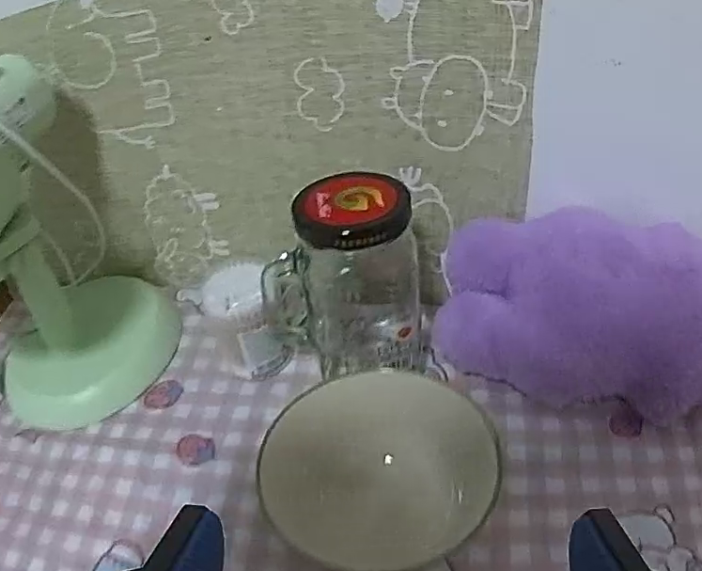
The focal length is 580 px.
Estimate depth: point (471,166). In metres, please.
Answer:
Approximately 0.403 m
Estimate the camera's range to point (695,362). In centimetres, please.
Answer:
Approximately 32.9 cm
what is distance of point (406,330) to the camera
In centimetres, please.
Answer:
Approximately 37.3 cm
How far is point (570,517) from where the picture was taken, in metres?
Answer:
Approximately 0.315 m
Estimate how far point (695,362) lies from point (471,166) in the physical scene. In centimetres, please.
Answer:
Approximately 20.6 cm
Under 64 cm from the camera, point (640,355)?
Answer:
Yes
